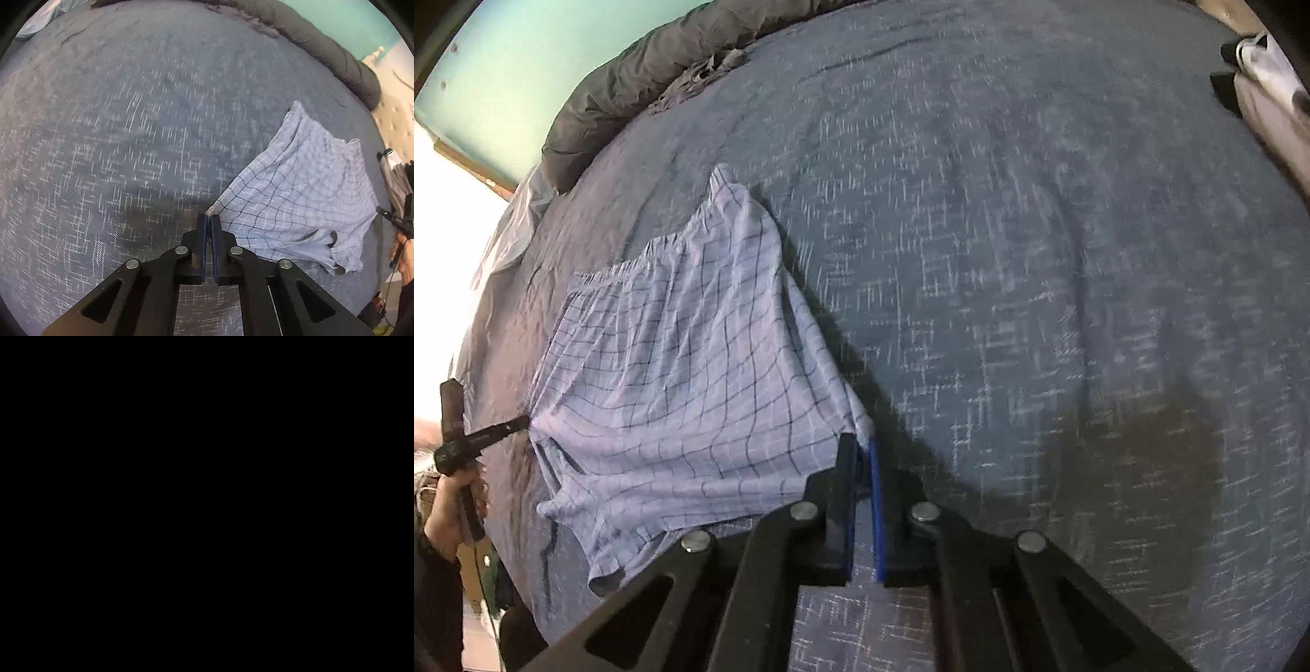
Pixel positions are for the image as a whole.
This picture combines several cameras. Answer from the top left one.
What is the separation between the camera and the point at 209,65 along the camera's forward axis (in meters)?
0.173

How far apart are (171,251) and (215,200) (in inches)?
2.32

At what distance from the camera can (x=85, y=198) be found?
0.297 ft

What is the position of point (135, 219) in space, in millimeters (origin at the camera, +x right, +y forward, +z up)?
(-50, 101, -30)

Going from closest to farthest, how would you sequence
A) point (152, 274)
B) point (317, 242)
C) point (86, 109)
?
point (152, 274), point (86, 109), point (317, 242)

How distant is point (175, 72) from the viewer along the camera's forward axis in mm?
149

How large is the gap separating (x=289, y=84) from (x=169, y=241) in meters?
0.310

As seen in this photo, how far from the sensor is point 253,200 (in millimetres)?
135

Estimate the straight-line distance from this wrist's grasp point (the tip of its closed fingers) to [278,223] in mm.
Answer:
67

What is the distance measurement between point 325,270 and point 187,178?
0.693ft

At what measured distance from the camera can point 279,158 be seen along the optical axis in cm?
15.5

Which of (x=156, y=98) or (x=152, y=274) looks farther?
(x=156, y=98)

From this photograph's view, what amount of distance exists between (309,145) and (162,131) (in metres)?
0.185

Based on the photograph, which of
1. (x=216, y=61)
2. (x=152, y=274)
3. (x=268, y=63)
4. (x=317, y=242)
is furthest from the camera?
(x=268, y=63)

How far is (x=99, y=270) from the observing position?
8.0 cm

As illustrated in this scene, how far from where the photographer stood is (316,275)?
13.5cm

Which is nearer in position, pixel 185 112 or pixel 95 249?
pixel 95 249

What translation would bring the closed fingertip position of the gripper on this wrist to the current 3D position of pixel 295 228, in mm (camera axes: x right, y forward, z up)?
(90, 8, -19)

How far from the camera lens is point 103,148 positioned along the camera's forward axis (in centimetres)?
10.4

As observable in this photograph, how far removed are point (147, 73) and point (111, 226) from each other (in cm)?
15.4

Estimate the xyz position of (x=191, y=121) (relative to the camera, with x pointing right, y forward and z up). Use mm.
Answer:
(-15, 136, 49)

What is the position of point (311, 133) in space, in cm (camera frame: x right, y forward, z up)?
(15.3, 19.4, 6.3)

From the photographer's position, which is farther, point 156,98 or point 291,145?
point 291,145

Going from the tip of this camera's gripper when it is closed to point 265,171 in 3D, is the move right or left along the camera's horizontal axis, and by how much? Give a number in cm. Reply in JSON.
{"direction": "right", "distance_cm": 5.5}

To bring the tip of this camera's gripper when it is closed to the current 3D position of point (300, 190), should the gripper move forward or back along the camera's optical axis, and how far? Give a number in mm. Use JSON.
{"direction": "forward", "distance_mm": 26}

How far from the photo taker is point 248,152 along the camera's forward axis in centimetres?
14.7

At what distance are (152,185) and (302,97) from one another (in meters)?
0.292
